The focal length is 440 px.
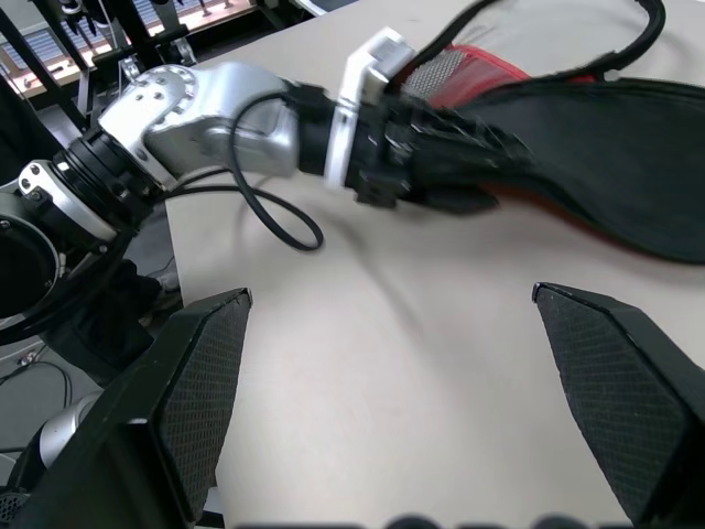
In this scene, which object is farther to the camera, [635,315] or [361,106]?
[361,106]

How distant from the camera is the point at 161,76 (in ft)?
0.96

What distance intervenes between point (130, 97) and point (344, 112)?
0.14m

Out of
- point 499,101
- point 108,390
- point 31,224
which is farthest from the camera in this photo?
point 499,101

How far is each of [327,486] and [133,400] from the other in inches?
7.96

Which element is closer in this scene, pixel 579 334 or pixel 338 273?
pixel 579 334

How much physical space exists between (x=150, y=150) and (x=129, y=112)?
0.089 ft

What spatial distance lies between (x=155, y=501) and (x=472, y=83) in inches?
16.51

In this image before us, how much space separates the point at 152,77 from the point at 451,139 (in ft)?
0.68

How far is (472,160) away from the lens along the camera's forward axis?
275 millimetres

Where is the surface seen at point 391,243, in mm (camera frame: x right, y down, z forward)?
(31, -16, 326)

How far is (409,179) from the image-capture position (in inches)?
11.37

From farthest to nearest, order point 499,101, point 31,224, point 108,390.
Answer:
point 499,101 > point 31,224 > point 108,390

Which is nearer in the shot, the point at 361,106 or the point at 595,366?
the point at 595,366

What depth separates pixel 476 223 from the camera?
12.55 inches

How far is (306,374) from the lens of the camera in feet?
0.91

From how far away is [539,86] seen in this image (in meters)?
0.38

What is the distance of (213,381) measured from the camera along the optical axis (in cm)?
7.8

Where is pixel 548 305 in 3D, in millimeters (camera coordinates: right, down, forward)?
(47, 10, 103)

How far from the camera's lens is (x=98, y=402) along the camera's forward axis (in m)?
0.06

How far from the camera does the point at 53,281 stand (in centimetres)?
27.9

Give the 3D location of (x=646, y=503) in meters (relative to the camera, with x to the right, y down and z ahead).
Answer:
(0.045, 0.037, 0.066)

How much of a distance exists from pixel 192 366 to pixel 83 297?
29.6cm
